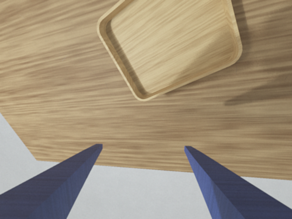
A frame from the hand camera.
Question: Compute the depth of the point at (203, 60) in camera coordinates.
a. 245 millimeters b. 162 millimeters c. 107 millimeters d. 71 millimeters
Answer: b

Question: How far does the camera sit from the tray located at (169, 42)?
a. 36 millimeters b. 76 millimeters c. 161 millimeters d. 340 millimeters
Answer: c

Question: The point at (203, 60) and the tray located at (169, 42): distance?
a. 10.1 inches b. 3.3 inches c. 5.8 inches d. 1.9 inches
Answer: d

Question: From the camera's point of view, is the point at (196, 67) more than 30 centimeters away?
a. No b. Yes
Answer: a

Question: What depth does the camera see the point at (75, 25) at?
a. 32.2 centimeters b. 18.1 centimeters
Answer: b

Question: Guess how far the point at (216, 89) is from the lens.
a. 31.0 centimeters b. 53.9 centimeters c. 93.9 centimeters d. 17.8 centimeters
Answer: d

